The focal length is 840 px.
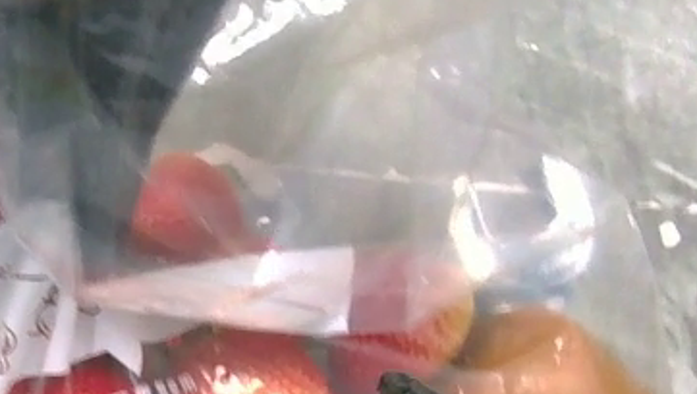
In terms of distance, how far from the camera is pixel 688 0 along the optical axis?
0.301 m

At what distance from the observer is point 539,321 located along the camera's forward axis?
0.204 metres

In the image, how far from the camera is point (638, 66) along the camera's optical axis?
294mm

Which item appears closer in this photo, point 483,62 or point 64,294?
point 64,294

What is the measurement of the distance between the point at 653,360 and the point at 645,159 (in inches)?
2.46

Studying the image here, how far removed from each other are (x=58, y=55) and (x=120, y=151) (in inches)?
0.88

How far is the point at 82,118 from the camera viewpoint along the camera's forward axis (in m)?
0.132

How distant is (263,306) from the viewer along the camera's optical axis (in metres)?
0.164

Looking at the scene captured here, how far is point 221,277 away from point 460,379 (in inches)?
2.47

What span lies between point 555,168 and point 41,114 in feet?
0.620

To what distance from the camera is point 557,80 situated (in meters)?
0.291

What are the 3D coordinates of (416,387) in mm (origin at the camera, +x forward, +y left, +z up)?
(135, -10, -30)

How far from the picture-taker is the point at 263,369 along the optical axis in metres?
0.168

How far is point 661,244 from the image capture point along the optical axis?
27.8cm

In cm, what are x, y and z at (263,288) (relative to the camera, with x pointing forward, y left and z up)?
(16.5, 1.7, -1.8)

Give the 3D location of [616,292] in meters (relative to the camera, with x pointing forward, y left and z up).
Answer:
(0.273, -0.079, -0.030)

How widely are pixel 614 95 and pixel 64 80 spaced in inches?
8.14

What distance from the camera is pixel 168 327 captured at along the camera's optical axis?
0.528 ft

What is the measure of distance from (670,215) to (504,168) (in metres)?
0.051
